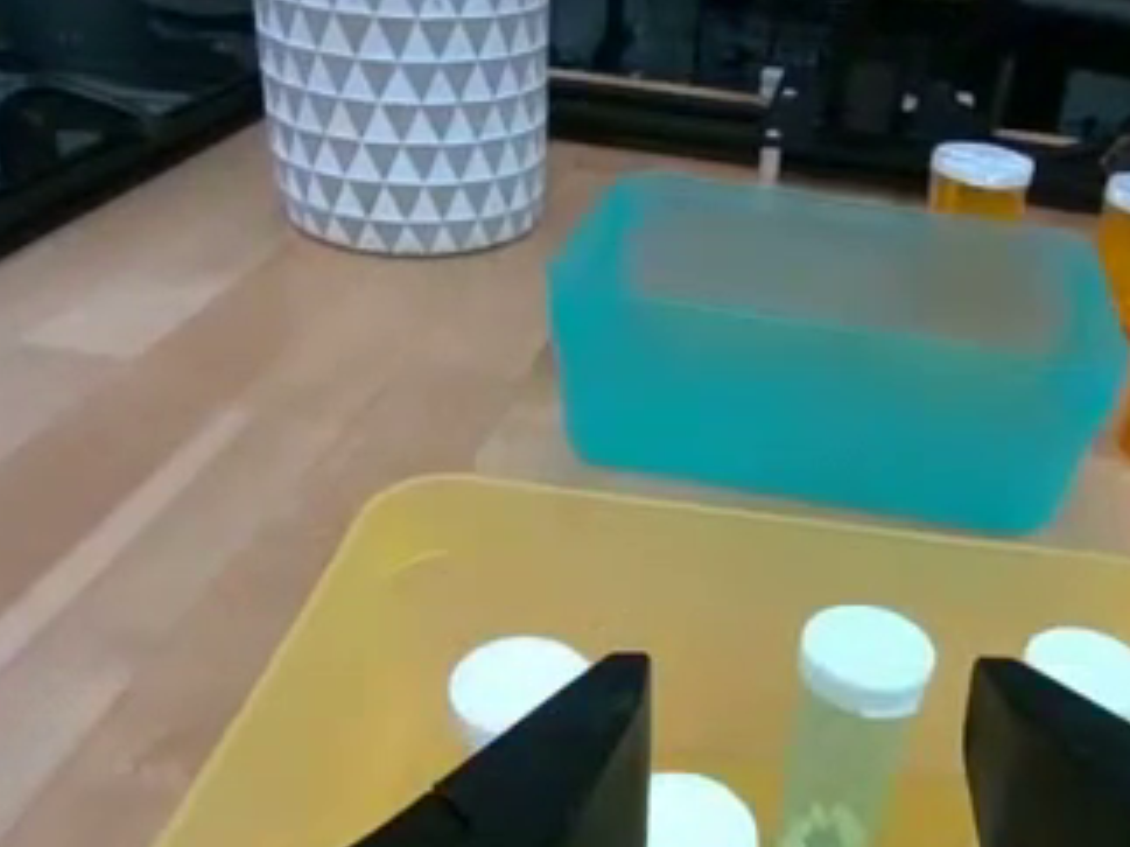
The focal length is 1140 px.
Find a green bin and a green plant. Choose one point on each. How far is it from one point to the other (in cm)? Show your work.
Green bin: pixel (841, 351), depth: about 35.1 cm
Green plant: pixel (414, 89), depth: about 48.6 cm
Offset across the image: about 21.4 cm
Depth offset = 48.6 - 35.1 = 13.5 cm
Straight-line distance = sqrt(offset across the image^2 + depth offset^2) = sqrt(21.4^2 + 13.5^2) = 25.3 cm
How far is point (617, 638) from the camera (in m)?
0.272
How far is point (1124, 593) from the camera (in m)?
0.255
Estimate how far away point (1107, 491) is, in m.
0.417
